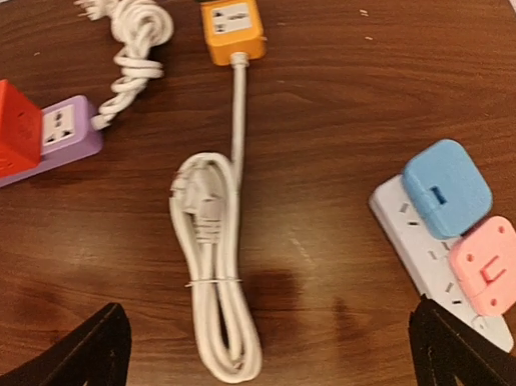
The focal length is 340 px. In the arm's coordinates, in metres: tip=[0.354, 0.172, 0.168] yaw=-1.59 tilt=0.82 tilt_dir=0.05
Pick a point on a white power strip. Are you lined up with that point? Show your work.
White power strip: at (422, 252)
Where the gripper would land, going straight down: (286, 300)
Gap right in the image ≈ 0.099 m
Gap up in the image ≈ 0.028 m
Image right, in the arm's axes = (cos(yaw), sin(yaw)) = (cos(-1.59), sin(-1.59)) = (-0.019, -1.000)
Image up, in the arm's axes = (-sin(yaw), cos(yaw)) = (1.000, -0.019)
Move = gap right × image right + gap up × image up = 0.099 × (-0.019, -1.000) + 0.028 × (1.000, -0.019) = (0.026, -0.100) m
Target = tip + move = (0.354, 0.172) + (0.026, -0.100) = (0.380, 0.072) m
Distance to move = √(0.026² + (-0.100)²) = 0.103 m
Lined up (within 0.02 m)? 0.103 ≥ 0.02, so no
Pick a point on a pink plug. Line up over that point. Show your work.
Pink plug: at (491, 262)
Where the gripper would land, going straight down: (286, 300)
Gap right in the image ≈ 0.149 m
Gap up in the image ≈ 0.013 m
Image right, in the arm's axes = (cos(yaw), sin(yaw)) = (cos(-1.59), sin(-1.59)) = (-0.019, -1.000)
Image up, in the arm's axes = (-sin(yaw), cos(yaw)) = (1.000, -0.019)
Move = gap right × image right + gap up × image up = 0.149 × (-0.019, -1.000) + 0.013 × (1.000, -0.019) = (0.010, -0.149) m
Target = tip + move = (0.354, 0.172) + (0.010, -0.149) = (0.364, 0.023) m
Distance to move = √(0.010² + (-0.149)²) = 0.149 m
Lined up to begin with (within 0.02 m)? 0.149 ≥ 0.02, so no
